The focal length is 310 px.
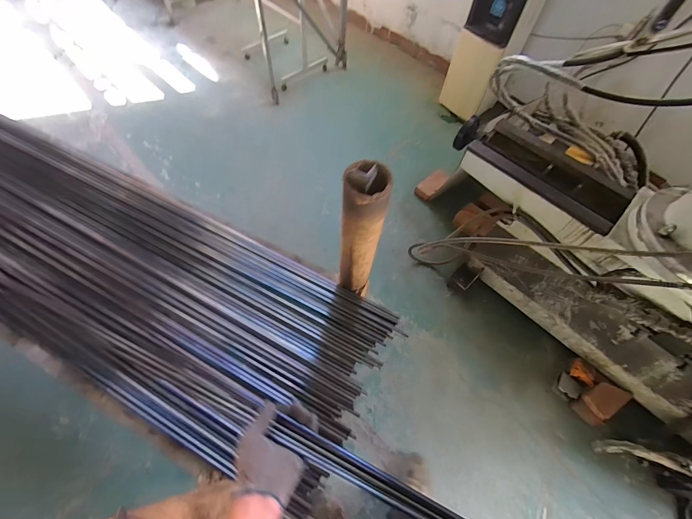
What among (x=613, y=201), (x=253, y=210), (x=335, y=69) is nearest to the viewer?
(x=613, y=201)

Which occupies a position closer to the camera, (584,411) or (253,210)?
(584,411)

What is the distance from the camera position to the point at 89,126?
2.008 metres

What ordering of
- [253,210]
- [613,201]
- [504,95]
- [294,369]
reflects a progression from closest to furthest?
[294,369] → [613,201] → [504,95] → [253,210]

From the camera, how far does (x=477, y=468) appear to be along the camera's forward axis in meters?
1.241

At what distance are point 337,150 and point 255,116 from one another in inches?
25.80

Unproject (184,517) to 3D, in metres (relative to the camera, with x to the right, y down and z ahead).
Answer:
(-0.214, 0.341, 0.410)

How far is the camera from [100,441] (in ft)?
3.989

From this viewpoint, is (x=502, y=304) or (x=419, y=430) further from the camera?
(x=502, y=304)

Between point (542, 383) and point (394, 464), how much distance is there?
2.421 ft

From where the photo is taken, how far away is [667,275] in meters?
0.947

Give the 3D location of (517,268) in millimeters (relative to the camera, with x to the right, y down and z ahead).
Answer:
(779, 40, 1407)

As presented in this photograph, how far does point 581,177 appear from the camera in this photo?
3.993 ft

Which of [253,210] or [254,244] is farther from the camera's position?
[253,210]

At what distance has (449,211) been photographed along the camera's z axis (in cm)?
177.9

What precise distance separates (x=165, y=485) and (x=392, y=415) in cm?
88.2

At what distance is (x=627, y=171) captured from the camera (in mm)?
1412

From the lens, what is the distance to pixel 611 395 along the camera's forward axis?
125.6 cm

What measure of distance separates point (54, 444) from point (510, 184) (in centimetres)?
213.1

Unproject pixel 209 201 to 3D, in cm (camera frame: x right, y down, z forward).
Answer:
(-80.1, -34.1, 181.7)

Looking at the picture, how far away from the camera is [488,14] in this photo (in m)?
1.867

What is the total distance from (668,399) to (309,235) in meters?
1.773

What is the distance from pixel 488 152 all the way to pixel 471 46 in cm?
126.7
